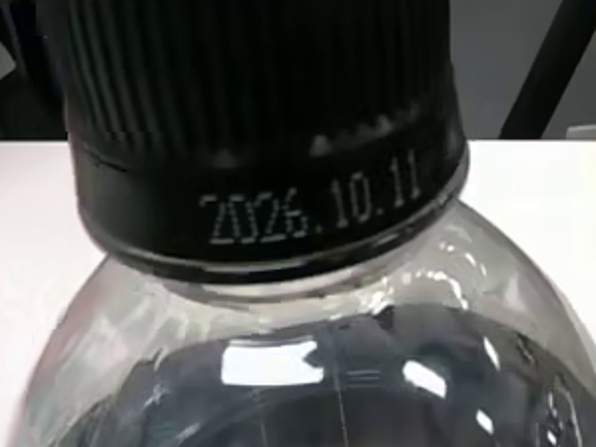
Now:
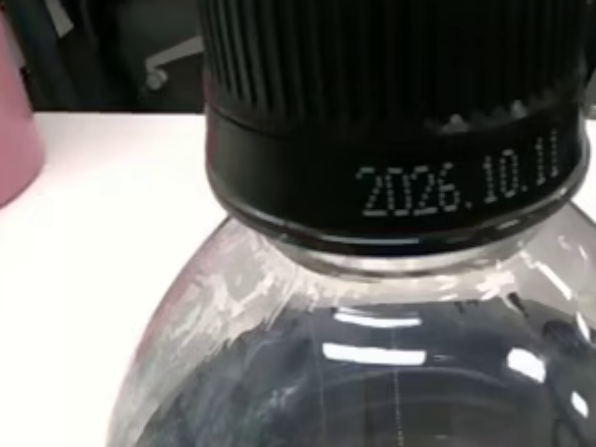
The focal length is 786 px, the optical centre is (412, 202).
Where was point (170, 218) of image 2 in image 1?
[35, 269]
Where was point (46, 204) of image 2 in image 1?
out of view
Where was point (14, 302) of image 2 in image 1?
out of view
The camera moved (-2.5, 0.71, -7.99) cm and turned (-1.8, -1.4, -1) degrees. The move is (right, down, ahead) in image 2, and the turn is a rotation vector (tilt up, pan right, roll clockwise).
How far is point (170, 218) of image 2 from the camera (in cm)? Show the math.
Match in image 1: (35, 269)
Lens distortion: small
Corrected for the turn = (35, 269) rotated by (1.8, 1.4, 1) degrees = (58, 237)
Parallax in x = 58 − 170 = -112 px
Pixels from centre = 58 − 412 = -354 px
Depth = (focal length × move right − pixels from centre × move ahead) ÷ parallax = (786 × (-2.5) − (-354) × (-7.99)) ÷ (-112) = (-1965 − 2828.46) ÷ (-112) = -4793.46 ÷ (-112) = 42.8 cm
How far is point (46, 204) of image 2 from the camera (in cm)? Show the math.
Match in image 1: out of view, so can't triangulate
Depth ≈ 43.8 cm
